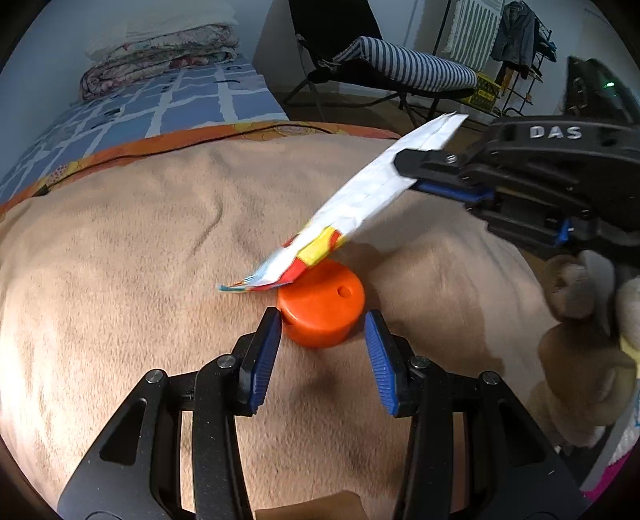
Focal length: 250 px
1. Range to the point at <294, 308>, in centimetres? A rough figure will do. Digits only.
12
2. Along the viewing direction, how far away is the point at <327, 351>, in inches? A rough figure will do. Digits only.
5
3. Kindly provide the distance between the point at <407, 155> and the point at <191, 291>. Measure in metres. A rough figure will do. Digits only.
0.15
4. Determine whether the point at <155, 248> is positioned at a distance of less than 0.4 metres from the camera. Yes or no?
Yes
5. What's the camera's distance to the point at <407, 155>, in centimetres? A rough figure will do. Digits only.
12
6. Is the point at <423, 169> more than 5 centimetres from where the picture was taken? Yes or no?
Yes
